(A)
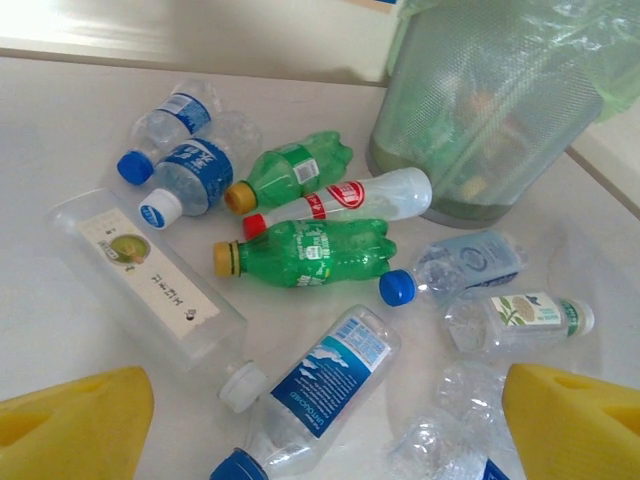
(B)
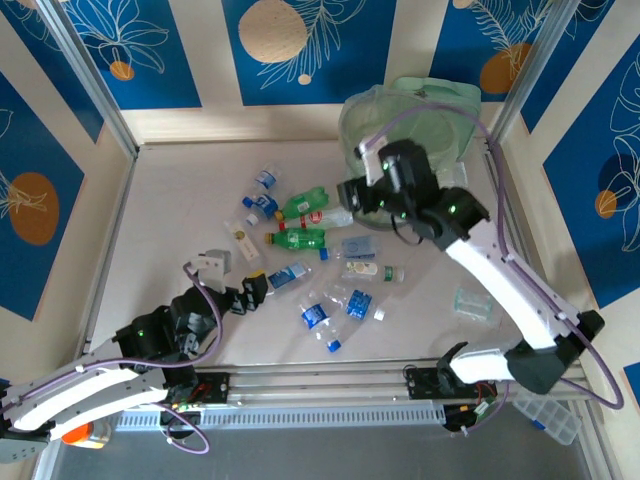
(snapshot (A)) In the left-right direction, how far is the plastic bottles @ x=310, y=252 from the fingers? 12 millimetres left
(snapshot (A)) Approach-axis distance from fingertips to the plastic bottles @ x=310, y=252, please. approx. 222 millimetres
